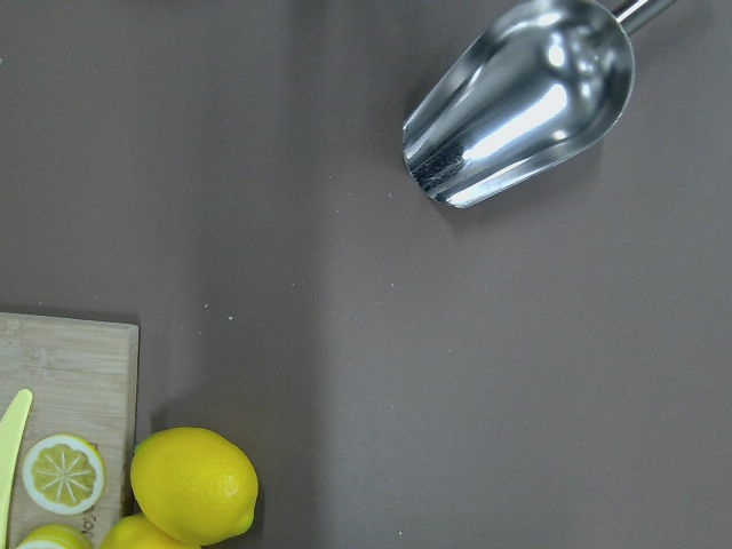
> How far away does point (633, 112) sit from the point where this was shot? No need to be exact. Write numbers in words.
Thirty-seven centimetres
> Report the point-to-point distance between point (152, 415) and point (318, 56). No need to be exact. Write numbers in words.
Twenty-nine centimetres
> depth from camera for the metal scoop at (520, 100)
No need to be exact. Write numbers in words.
Thirty-four centimetres
